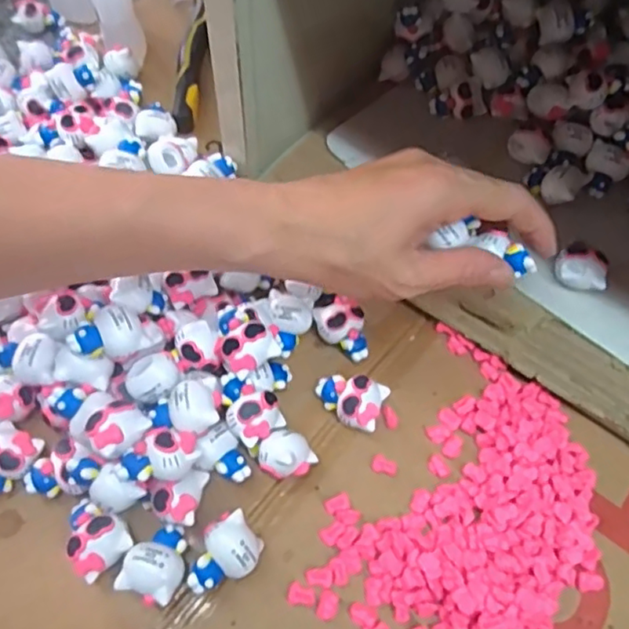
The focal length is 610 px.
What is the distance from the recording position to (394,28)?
40.9 cm

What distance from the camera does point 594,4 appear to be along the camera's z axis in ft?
1.338

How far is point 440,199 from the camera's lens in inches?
10.33

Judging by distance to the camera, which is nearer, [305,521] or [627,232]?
[305,521]

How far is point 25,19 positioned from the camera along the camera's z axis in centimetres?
45.9

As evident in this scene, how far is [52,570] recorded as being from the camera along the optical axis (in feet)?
0.908

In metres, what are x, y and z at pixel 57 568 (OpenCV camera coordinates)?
(-0.117, 0.116, 0.277)

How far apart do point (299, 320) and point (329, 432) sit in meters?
0.061

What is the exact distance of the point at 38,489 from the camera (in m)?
0.282

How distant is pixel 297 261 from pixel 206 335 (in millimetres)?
71

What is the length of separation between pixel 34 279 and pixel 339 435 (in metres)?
0.163

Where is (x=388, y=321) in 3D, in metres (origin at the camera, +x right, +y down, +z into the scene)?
(0.043, 0.004, 0.352)

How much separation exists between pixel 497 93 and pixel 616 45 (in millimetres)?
80

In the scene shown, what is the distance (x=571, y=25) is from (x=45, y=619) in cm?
44.1

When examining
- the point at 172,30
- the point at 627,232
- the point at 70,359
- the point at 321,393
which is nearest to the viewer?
the point at 70,359

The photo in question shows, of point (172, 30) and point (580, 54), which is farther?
point (172, 30)

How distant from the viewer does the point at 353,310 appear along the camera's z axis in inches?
12.91

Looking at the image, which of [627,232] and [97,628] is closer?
[97,628]

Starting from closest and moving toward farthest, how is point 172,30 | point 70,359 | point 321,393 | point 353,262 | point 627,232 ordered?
point 353,262
point 70,359
point 321,393
point 627,232
point 172,30

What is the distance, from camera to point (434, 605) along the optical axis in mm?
271

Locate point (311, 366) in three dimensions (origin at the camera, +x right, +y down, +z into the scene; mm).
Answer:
(-2, 29, 335)

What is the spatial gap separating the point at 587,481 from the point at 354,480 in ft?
0.383

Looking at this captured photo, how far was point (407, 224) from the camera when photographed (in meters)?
0.261
